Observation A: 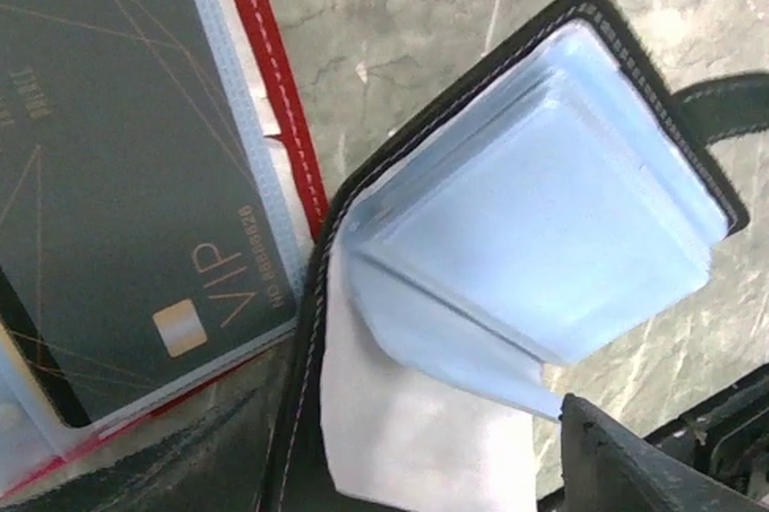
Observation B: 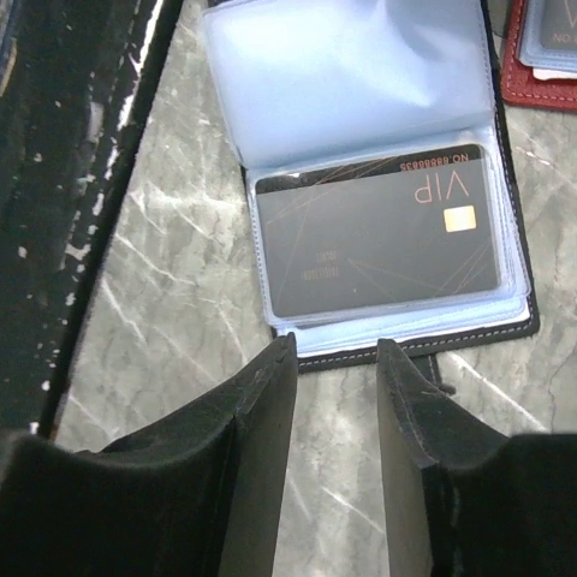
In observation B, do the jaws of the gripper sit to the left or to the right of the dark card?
Left.
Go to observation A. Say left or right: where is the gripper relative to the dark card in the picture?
Right.
